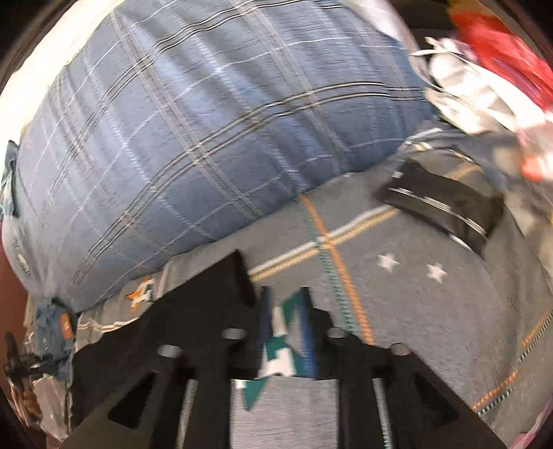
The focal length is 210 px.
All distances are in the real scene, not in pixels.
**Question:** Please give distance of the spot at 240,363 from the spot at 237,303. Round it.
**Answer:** About 13 cm

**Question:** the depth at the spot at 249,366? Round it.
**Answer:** About 6 cm

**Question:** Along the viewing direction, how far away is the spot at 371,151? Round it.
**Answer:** About 26 cm

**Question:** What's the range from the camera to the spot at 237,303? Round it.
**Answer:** About 18 cm

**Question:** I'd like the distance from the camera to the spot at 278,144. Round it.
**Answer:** About 23 cm

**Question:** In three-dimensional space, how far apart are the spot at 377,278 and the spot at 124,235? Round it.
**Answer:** About 35 cm

